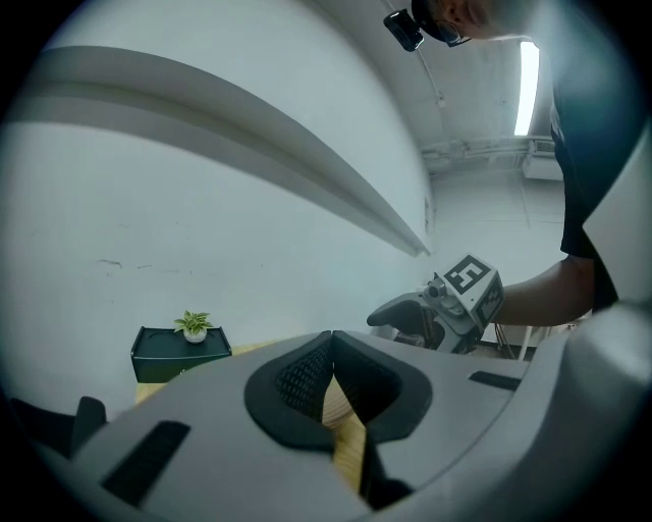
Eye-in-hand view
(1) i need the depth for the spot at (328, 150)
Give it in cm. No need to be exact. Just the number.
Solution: 51
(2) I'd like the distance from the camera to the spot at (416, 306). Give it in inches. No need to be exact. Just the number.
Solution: 9
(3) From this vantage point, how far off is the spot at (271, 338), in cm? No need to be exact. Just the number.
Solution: 54
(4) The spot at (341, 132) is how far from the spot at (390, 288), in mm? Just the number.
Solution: 1298
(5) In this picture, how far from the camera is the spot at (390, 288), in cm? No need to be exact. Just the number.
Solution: 139
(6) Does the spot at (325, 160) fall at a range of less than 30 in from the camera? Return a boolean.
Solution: True
